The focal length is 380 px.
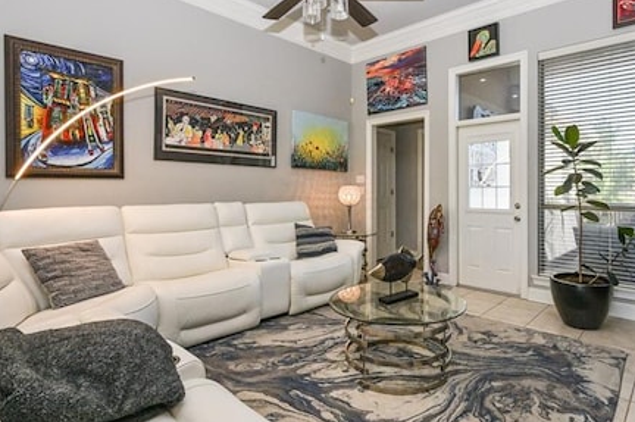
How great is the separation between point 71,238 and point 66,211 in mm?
208

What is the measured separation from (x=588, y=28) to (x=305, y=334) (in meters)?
3.64

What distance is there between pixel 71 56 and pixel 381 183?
4097mm

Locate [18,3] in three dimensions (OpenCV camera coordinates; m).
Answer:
(-2.13, -1.52, 3.01)

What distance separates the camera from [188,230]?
3.43 meters

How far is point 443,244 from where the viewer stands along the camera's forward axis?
14.3 ft

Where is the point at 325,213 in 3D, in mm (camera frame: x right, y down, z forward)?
(152, 24, 4994)

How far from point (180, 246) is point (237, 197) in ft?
3.48

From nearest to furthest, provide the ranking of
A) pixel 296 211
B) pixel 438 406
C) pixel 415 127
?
pixel 438 406 → pixel 296 211 → pixel 415 127

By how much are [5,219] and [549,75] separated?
176 inches

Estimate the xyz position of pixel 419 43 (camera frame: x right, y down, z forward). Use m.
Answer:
(1.27, -2.06, 4.35)

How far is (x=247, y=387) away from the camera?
2270 millimetres

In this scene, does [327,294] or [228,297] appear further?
[327,294]

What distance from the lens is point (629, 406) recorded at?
1.79m

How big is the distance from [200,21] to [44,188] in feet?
6.65

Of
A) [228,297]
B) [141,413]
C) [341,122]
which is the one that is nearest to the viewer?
[141,413]

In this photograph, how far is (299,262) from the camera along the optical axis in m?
3.52

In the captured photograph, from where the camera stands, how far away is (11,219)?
2.70m

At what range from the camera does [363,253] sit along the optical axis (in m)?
4.06

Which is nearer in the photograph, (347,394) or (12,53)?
(347,394)

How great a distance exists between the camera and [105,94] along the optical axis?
134 inches

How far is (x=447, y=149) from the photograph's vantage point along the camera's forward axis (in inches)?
165
